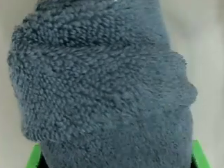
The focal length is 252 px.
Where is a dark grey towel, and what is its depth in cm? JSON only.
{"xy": [105, 118], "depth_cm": 8.2}
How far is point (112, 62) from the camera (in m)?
0.082
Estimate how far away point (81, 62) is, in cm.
8.2
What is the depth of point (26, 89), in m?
0.084
